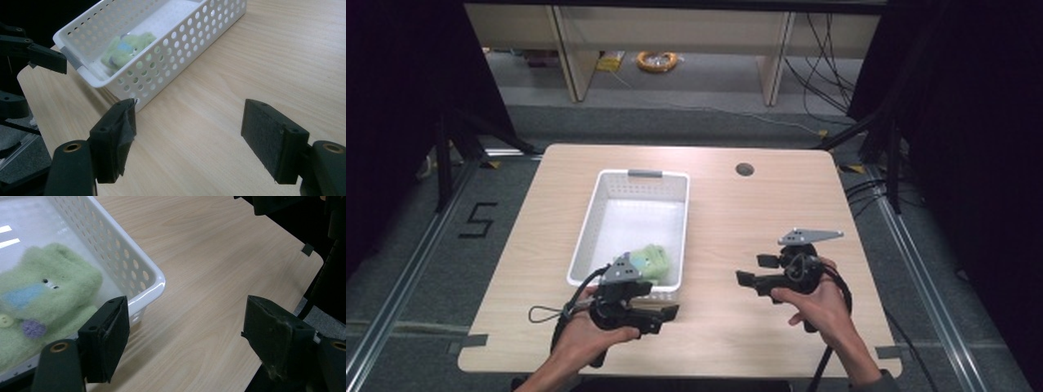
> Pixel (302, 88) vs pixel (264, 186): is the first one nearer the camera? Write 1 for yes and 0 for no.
0
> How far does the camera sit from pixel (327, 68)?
21cm
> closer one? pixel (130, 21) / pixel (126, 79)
pixel (126, 79)
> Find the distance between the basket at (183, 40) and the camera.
24cm
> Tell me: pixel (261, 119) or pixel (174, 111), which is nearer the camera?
pixel (261, 119)
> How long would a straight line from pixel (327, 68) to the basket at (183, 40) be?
18cm
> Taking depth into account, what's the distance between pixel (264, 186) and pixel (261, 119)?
12cm
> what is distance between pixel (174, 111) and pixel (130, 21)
25cm
